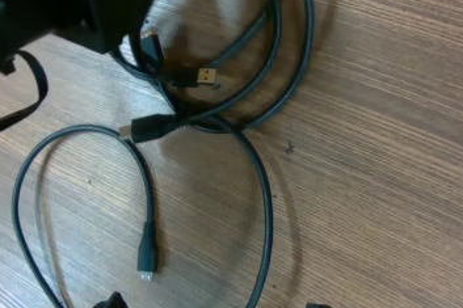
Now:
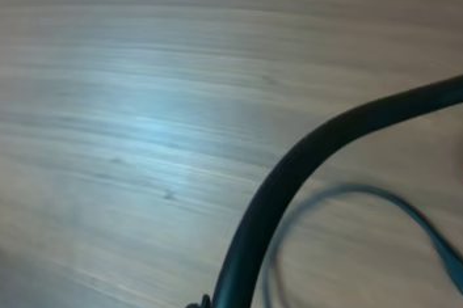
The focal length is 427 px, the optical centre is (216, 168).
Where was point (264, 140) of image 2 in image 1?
[450, 103]
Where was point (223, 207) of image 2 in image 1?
[369, 181]
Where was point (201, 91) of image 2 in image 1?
[365, 16]
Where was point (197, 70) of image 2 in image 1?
out of view
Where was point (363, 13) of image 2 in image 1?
out of view
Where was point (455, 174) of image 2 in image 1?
out of view
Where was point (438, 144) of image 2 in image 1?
out of view
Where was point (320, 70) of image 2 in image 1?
out of view
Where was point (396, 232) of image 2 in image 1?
out of view
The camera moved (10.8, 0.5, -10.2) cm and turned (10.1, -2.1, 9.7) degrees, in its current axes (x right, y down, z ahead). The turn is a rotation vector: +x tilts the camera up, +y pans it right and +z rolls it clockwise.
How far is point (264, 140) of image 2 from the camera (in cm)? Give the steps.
Same point in image 1: (450, 103)
Lens distortion: small
Without the rotation = (450, 103) rotated by (-10.1, 2.1, -9.7) degrees = (458, 138)
Disparity in x = 458 - 264 = 194 px
Pixels from centre = 458 - 216 = 242 px
Depth = (focal length × move right - pixels from centre × move ahead) / disparity = (427 × 10.8 - 242 × (-10.2)) / 194 = (4611.6 - (-2468.4)) / 194 = 7080 / 194 = 36.5 cm
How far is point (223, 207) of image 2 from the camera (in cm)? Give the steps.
Same point in image 1: (369, 181)
Lens distortion: small
Without the rotation = (369, 181) rotated by (-10.1, 2.1, -9.7) degrees = (396, 229)
Disparity in x = 396 - 223 = 173 px
Pixels from centre = 396 - 216 = 180 px
Depth = (focal length × move right - pixels from centre × move ahead) / disparity = (427 × 10.8 - 180 × (-10.2)) / 173 = (4611.6 - (-1836)) / 173 = 6447.6 / 173 = 37.3 cm
